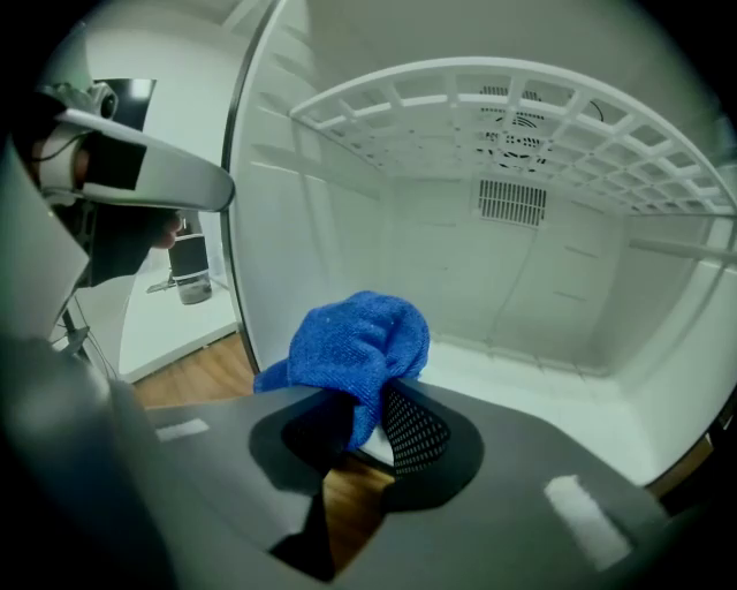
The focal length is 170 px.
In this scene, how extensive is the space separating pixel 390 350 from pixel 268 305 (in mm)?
96

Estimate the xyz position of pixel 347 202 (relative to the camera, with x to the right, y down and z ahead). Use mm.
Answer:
(-26, -93, 170)

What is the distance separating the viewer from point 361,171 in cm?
17.6

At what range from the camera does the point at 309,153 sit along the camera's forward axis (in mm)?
113

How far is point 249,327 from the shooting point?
118mm

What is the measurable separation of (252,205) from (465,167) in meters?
0.218

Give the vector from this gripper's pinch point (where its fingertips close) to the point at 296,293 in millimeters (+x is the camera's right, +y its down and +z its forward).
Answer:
(-57, -51, 36)

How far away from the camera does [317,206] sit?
0.454 feet

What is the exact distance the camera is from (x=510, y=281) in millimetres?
197

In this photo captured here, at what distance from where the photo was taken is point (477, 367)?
155 mm

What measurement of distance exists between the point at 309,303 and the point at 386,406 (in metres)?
0.110

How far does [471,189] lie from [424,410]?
24.8 cm

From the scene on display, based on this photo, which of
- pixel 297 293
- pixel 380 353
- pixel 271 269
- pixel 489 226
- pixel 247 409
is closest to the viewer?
pixel 247 409

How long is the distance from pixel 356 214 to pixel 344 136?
8.3cm

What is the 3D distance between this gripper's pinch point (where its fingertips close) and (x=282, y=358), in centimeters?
8.3

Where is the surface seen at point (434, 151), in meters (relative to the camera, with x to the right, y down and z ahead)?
(0.062, -0.138, 0.139)

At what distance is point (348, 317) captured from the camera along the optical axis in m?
0.099

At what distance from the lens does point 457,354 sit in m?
0.174

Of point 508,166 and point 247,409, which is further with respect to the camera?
point 508,166

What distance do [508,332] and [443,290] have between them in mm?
115

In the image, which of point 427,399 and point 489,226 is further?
point 489,226

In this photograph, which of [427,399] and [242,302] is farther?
[242,302]

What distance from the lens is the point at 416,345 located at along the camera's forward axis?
0.105 metres

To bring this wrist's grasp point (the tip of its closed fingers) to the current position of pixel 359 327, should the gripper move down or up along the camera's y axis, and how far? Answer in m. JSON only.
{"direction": "up", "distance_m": 0.032}

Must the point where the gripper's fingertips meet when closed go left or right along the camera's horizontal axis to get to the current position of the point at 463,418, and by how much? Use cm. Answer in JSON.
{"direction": "right", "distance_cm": 4.2}

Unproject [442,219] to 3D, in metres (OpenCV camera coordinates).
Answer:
(0.097, -0.098, 0.218)

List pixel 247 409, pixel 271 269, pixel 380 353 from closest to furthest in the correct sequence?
pixel 247 409 < pixel 380 353 < pixel 271 269
